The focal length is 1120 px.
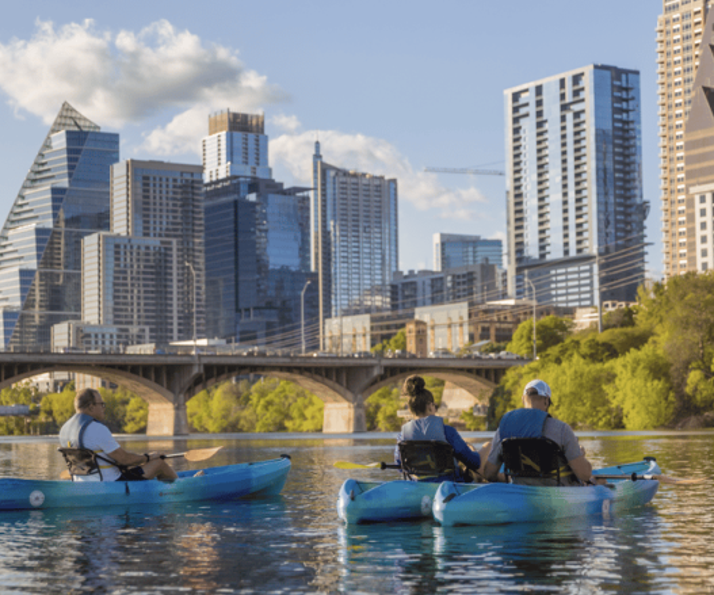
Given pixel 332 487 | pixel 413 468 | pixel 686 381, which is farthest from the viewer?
pixel 686 381

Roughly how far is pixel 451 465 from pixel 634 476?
340 cm

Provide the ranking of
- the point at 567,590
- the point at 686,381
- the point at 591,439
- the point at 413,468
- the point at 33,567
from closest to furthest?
the point at 567,590, the point at 33,567, the point at 413,468, the point at 591,439, the point at 686,381

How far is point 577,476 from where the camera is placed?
51.3ft

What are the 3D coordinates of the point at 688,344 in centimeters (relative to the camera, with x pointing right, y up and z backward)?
(2295, -328, -7770)

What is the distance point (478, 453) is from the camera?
52.6ft

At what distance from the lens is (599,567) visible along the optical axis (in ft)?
38.6

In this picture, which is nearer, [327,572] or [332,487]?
[327,572]

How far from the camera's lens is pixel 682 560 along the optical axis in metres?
12.3

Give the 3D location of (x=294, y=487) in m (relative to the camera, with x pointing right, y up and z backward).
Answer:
(-1.45, -4.41, -26.09)

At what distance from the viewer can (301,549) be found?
13.6m

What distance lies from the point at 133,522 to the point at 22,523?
1795mm

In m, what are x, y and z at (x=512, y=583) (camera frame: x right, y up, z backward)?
(1.48, -2.72, -10.68)

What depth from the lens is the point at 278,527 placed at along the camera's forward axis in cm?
1632

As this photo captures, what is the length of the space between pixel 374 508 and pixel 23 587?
6078mm

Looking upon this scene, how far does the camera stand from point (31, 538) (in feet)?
50.3

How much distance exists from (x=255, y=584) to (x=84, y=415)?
25.1 ft

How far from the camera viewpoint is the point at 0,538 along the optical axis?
15395 mm

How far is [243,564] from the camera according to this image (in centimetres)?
1223

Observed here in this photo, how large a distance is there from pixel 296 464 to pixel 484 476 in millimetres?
24423

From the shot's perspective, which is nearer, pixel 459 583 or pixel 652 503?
pixel 459 583

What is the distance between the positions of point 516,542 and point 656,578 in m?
2.90

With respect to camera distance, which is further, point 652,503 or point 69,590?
point 652,503
